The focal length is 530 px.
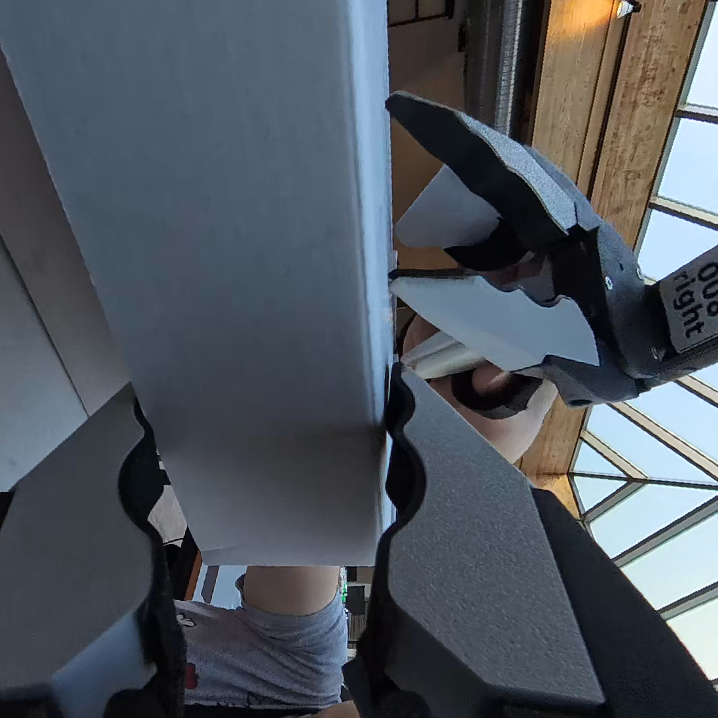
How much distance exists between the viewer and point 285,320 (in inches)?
3.84

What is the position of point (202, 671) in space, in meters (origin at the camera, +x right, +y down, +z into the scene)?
(-0.187, 0.371, 0.564)

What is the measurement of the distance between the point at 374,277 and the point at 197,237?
3.3 centimetres

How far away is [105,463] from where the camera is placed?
0.295 ft

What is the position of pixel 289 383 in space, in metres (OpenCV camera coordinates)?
(-0.015, 0.006, 0.105)

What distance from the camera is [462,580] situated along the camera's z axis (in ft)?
0.245

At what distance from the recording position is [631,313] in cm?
25.4

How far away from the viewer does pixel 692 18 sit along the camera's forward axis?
5.132 metres

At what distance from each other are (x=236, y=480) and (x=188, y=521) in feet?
0.071

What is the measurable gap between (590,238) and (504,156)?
0.060 metres

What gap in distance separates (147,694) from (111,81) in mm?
82

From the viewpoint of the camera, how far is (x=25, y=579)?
0.215ft

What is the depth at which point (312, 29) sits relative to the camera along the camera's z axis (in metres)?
0.075

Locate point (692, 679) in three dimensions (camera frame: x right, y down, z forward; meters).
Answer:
(0.039, 0.039, 0.065)

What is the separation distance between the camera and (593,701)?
0.061 meters

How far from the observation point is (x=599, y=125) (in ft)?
18.294
